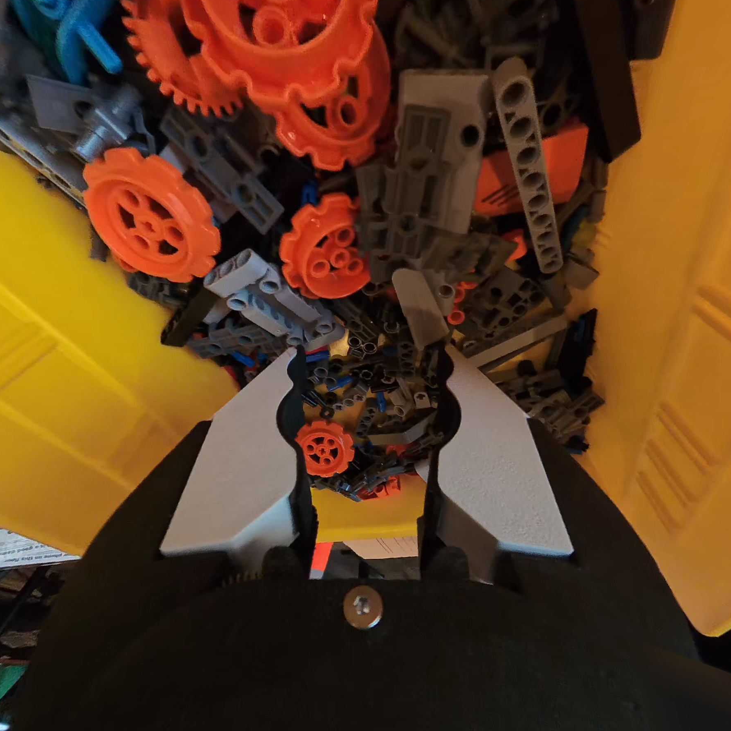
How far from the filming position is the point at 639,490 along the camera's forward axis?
0.144m

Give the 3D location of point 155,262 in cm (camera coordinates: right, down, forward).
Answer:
(-7.1, -3.5, 11.5)

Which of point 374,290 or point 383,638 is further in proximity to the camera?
point 374,290

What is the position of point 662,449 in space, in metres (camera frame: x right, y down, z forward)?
(0.111, 0.031, 0.120)

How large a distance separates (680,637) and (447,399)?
0.065m

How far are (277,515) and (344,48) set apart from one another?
0.100 m

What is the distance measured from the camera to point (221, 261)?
0.124m

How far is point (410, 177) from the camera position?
3.59 inches

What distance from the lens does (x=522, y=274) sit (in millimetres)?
133

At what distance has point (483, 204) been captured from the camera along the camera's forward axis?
0.356ft

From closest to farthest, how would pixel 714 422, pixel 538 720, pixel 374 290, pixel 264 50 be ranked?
1. pixel 538 720
2. pixel 264 50
3. pixel 714 422
4. pixel 374 290

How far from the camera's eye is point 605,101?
0.083 m

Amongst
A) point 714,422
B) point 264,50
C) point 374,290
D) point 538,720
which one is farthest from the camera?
point 374,290

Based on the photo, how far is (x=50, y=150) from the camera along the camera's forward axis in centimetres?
10.0

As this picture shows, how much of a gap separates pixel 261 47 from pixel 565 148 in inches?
3.16

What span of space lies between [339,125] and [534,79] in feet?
0.176

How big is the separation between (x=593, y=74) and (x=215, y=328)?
150 millimetres

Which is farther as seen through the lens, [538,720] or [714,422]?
[714,422]

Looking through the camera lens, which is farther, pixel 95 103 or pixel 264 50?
pixel 95 103

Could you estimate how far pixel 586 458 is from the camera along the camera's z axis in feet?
0.630

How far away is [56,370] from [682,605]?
0.863 feet

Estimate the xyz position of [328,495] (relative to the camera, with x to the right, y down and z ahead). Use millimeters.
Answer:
(-27, 95, 239)

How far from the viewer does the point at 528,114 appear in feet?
0.255
